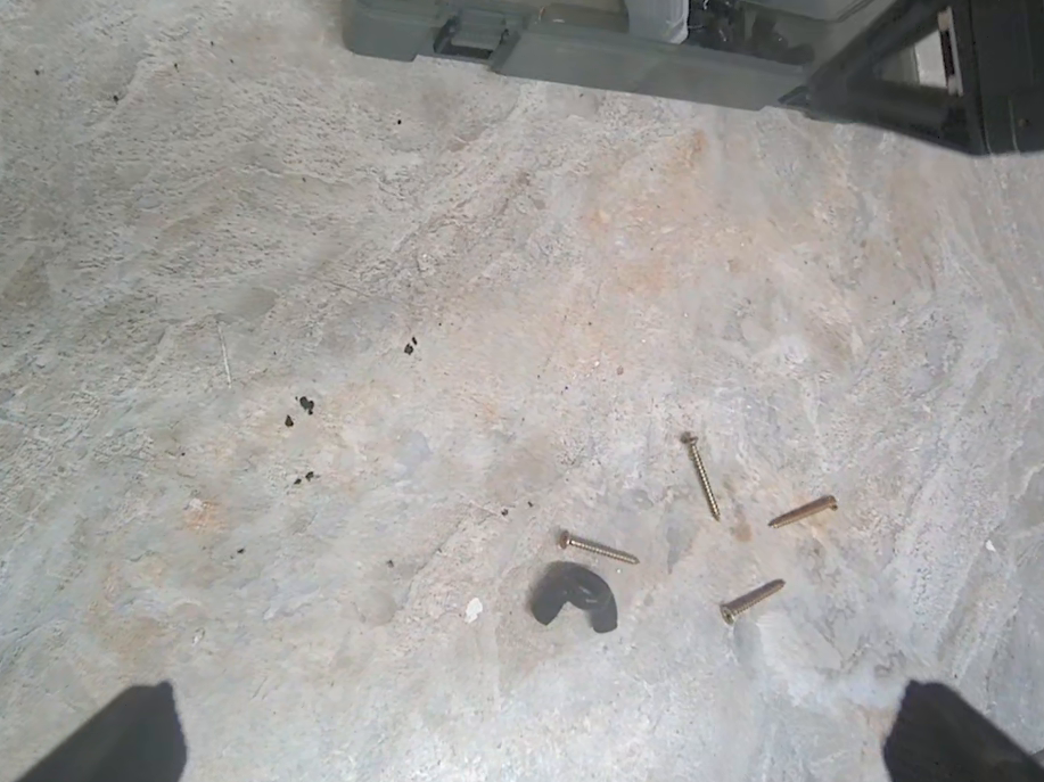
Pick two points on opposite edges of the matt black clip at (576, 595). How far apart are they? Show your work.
Actual span ≈ 3.5 cm
Endpoints: (531, 588), (614, 601)
Span in the image = √((614 - 531)² + (601 - 588)²) = 84 px
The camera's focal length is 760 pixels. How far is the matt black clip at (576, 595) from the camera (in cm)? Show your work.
Distance = focal length · actual span / span in the image = 760 · 3.5 / 84 = 31.7 cm
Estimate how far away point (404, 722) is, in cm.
29.3
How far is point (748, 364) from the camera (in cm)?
38.8
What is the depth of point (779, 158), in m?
0.423
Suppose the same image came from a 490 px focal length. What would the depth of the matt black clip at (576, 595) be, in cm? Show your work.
Distance = focal length · actual span / span in the image = 490 · 3.5 / 84 = 20.4 cm
